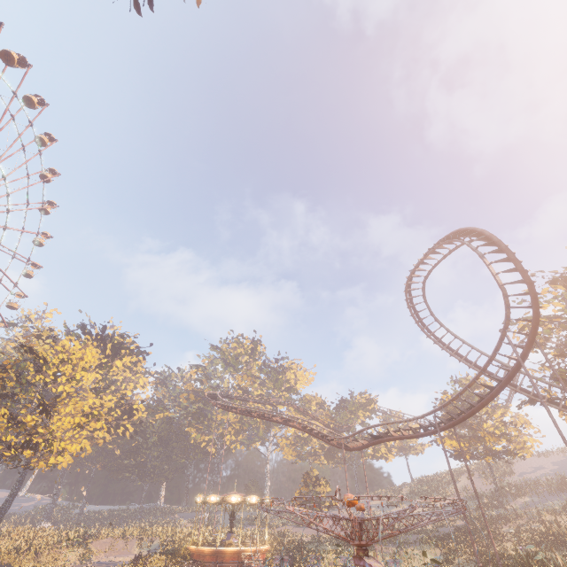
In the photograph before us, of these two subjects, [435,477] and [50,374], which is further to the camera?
[435,477]

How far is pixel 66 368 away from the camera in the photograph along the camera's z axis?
3036 centimetres

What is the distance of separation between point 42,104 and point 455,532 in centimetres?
7578

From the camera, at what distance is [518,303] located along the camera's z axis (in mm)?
25547

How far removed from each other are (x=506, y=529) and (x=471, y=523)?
5.23 meters

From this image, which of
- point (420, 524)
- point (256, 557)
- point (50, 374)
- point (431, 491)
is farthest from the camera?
point (431, 491)

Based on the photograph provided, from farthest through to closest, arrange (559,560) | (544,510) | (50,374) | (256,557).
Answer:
(544,510)
(50,374)
(256,557)
(559,560)

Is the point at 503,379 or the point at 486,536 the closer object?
the point at 503,379

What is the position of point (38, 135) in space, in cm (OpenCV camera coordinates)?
(-3616, -2177, 4184)

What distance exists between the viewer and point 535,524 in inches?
1176

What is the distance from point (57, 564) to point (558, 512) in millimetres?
53984

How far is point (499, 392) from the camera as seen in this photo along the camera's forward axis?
61.2 ft

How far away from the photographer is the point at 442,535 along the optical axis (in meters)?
29.4

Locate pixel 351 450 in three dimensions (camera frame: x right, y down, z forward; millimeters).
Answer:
(6675, 16448, 27922)

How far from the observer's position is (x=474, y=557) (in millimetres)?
23516

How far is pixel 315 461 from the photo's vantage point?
7056 cm

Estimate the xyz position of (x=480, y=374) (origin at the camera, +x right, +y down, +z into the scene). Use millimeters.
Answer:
(13309, 6131, 19141)

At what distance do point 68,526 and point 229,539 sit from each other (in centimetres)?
5255

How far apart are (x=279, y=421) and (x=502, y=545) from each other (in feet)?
78.0

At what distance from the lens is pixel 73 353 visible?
3098 centimetres

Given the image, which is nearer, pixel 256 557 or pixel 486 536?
pixel 256 557

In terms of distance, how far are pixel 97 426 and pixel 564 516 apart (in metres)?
52.2

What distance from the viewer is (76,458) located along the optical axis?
62875 millimetres
